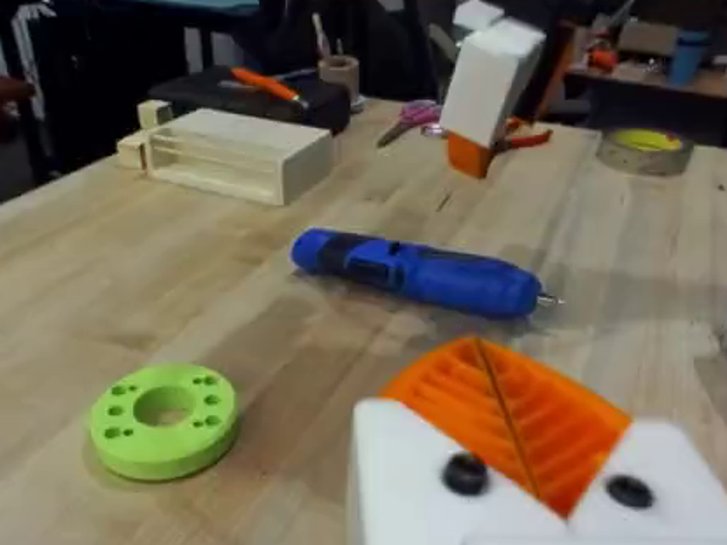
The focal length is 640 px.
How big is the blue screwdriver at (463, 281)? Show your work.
Physical span: about 22.6 cm
Edge pixels: (293, 248), (560, 301)
Span in pixels = sqrt((560 - 293)^2 + (301 - 248)^2) = 272 px
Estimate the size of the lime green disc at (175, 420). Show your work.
Physical span: about 8.5 cm
Edge pixels: (89, 433), (237, 412)
Span in pixels = sqrt((237 - 89)^2 + (433 - 412)^2) = 149 px
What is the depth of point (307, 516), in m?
0.346
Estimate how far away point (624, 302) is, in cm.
52.6
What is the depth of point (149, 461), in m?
0.354
